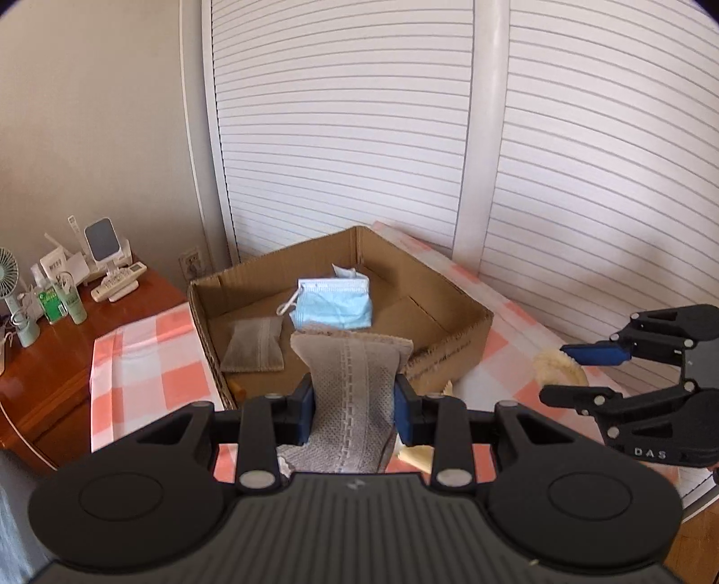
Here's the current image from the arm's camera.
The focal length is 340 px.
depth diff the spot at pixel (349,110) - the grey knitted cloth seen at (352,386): 16.5 inches
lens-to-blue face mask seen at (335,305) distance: 14.7 inches
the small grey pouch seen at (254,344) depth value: 13.4 inches
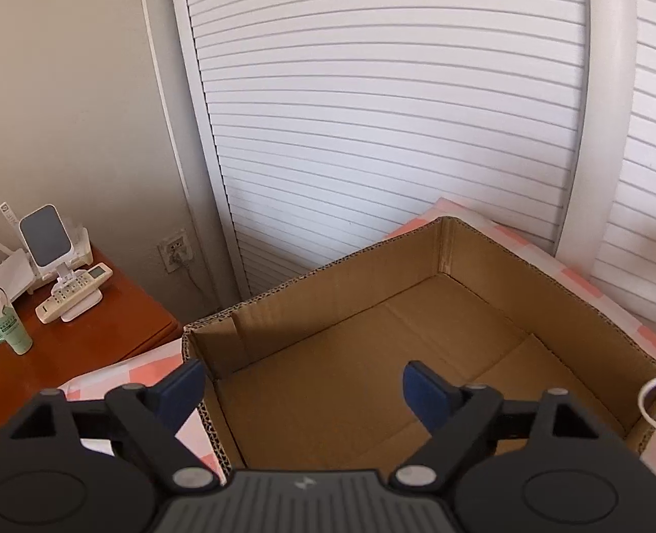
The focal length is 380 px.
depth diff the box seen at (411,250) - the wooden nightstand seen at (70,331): -4.1 inches
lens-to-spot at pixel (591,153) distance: 12.2 inches
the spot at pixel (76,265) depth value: 21.0 inches
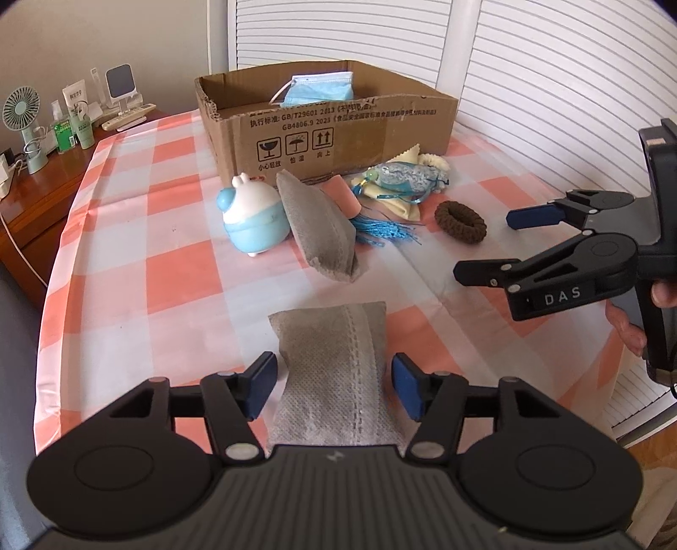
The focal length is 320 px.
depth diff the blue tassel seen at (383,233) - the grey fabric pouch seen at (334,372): 3.6 inches
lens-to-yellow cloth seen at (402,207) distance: 9.6 inches
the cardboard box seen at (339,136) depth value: 10.1 inches
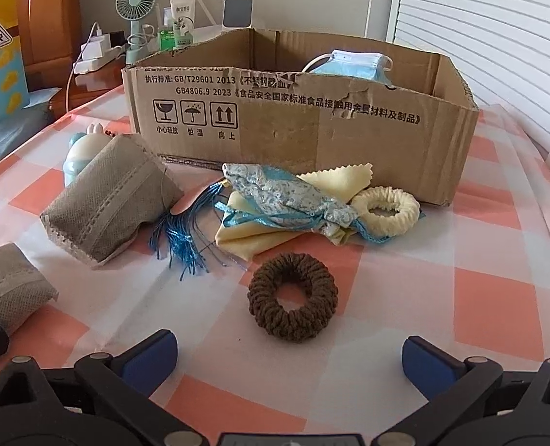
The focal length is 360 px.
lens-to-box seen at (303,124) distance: 9.0 inches
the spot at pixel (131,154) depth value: 8.5 inches
